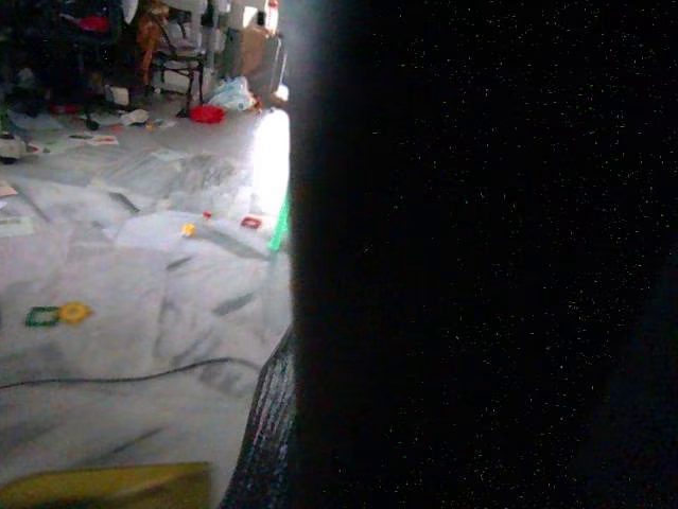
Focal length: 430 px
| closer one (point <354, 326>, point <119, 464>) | point <354, 326> |
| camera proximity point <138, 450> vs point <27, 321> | point <138, 450> |
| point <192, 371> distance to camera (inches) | 41.7 |
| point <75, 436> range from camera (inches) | 34.6 |
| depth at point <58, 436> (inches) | 34.3 |
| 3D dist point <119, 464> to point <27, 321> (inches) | 19.4 |
